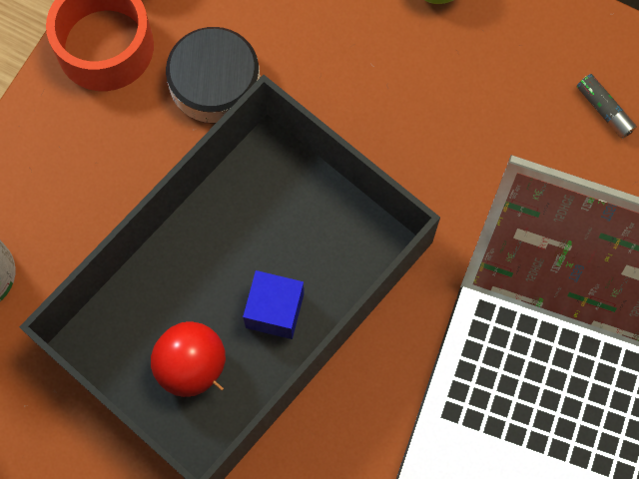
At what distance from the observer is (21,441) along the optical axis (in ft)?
3.421

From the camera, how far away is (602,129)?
1128 mm

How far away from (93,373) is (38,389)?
49 mm

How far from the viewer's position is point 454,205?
110.6cm

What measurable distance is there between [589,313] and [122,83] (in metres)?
0.473

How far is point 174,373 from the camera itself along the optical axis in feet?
3.278

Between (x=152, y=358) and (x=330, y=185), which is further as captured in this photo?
(x=330, y=185)

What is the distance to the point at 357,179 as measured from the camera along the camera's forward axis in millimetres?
1086

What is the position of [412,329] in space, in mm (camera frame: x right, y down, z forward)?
(82, 80, 1072)

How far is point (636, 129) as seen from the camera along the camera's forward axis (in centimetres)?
112.8

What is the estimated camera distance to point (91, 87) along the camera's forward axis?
113.2cm

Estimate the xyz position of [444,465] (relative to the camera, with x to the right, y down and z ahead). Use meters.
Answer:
(0.106, 0.191, 1.025)

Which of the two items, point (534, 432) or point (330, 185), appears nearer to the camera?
point (534, 432)

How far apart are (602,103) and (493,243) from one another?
0.676ft

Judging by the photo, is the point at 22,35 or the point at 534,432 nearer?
the point at 534,432

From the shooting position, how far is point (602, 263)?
97.9 cm

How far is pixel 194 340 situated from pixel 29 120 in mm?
285
